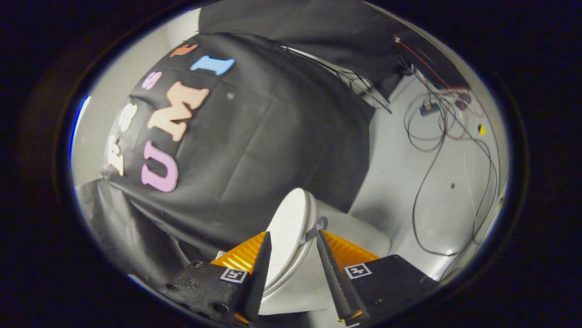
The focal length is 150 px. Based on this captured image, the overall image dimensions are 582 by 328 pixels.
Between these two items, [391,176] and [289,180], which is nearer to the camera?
[391,176]

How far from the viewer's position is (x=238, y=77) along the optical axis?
56.4 cm

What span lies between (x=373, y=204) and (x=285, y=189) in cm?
39.2

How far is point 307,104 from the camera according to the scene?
2.029ft

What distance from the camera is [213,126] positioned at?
59.3 centimetres

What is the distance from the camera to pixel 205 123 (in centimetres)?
58.5

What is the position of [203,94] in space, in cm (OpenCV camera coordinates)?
(-47.0, -42.9, 55.0)

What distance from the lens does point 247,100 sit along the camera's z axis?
0.594 meters

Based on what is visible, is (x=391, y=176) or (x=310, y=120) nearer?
(x=391, y=176)

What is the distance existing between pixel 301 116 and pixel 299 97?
116mm

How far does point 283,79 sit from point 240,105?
0.250 m

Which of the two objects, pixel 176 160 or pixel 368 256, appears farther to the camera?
pixel 176 160

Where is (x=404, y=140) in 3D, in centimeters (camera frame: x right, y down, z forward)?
(48.3, -13.3, 50.5)

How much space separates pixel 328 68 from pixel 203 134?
2.570 ft

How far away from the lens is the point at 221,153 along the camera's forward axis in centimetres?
61.5

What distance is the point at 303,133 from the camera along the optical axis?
628 mm

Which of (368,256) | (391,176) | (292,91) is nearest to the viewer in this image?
(368,256)

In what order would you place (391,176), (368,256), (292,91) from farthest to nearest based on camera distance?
1. (292,91)
2. (391,176)
3. (368,256)

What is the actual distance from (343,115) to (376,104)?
0.397 meters

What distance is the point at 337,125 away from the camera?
0.656 m

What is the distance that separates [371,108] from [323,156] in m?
0.533

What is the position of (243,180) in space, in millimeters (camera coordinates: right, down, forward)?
(-231, 67, 631)

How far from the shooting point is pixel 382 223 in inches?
16.74
